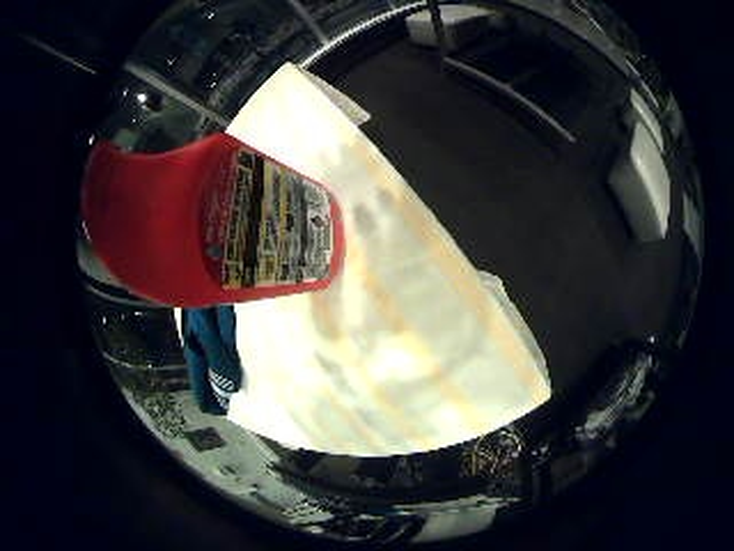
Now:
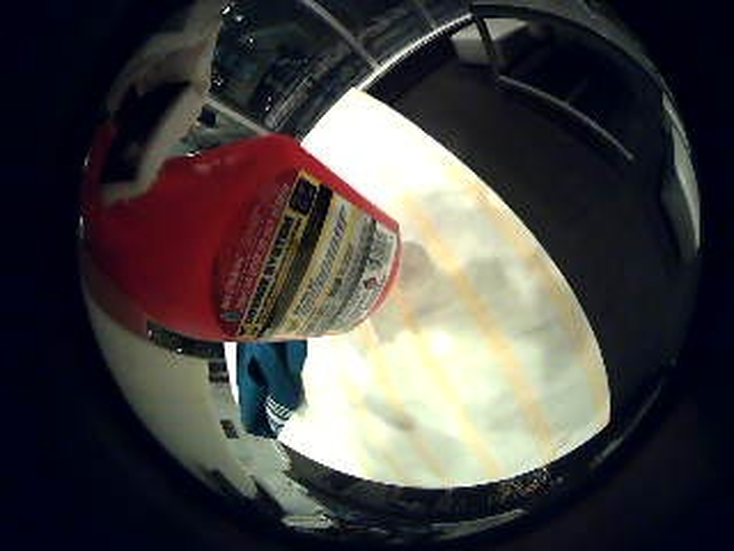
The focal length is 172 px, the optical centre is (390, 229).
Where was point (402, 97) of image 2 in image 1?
[346, 75]
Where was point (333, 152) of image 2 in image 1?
[258, 127]
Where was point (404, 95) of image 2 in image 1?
[349, 73]
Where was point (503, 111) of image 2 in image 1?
[445, 92]
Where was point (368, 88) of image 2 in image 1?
[310, 66]
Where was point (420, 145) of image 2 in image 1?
[325, 114]
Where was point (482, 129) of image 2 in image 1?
[421, 108]
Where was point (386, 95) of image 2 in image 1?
[328, 73]
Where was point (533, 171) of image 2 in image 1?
[466, 148]
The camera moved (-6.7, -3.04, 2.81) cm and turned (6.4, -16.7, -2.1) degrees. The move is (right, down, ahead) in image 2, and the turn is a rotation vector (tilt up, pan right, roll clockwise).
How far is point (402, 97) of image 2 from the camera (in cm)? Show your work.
Match in image 1: (346, 75)
Lens distortion: too large to triangulate
Estimated depth: about 138.0 cm
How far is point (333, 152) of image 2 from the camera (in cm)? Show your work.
Match in image 1: (258, 127)
Lens distortion: too large to triangulate
Estimated depth: about 38.3 cm
